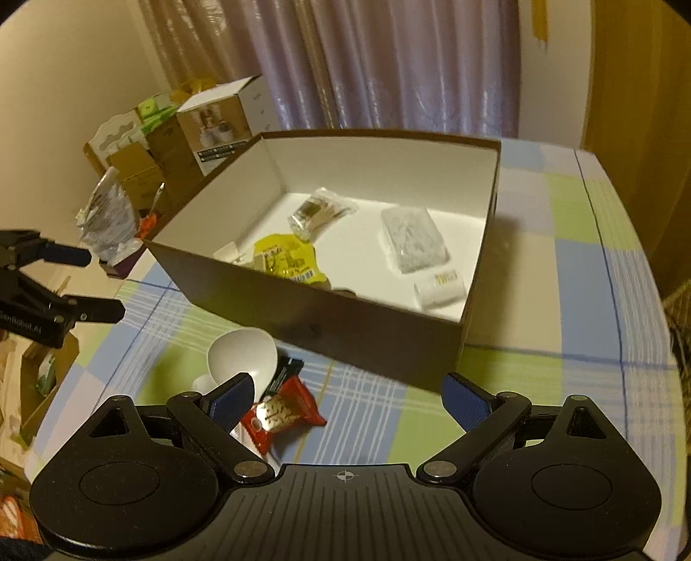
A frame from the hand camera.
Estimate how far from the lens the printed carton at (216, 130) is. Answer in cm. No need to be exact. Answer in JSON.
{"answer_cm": 47}

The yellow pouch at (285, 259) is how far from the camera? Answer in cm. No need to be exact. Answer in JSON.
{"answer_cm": 38}

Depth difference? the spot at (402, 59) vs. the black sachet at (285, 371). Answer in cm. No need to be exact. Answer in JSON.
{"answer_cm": 77}

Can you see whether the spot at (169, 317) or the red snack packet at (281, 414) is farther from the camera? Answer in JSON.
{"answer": "spot at (169, 317)"}

